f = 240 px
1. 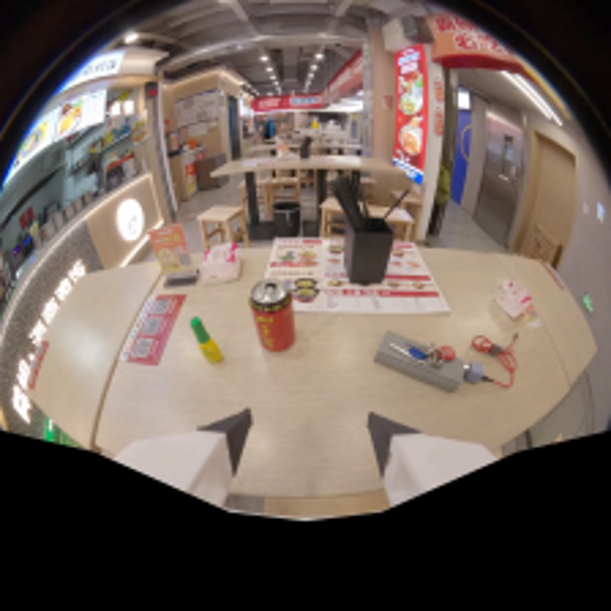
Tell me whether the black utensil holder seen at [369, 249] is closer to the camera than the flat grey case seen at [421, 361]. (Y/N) N
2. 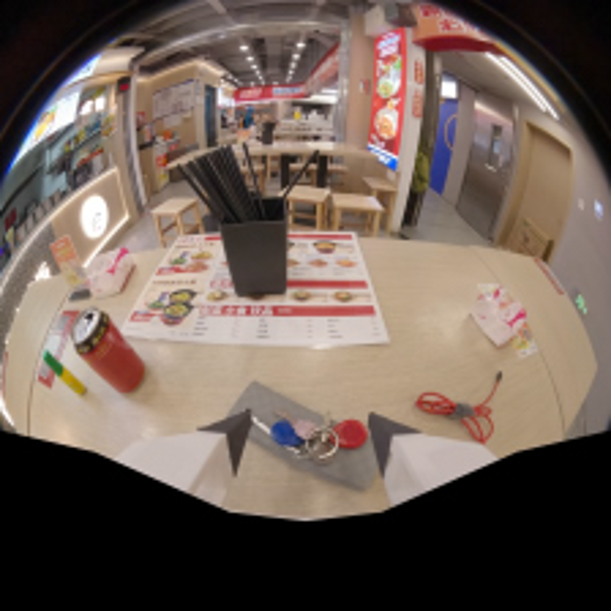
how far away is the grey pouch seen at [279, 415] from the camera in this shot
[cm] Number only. 21.0
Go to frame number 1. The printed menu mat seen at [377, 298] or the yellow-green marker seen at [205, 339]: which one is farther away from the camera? printed menu mat
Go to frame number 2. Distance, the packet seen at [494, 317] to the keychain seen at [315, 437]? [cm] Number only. 33.9
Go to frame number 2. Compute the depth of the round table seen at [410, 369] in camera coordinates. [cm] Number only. 28.1
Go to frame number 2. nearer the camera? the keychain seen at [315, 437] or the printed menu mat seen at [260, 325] keychain
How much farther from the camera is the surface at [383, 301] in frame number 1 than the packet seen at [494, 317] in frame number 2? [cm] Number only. 17.7
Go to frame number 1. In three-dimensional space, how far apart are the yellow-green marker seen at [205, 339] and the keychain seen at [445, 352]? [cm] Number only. 38.3
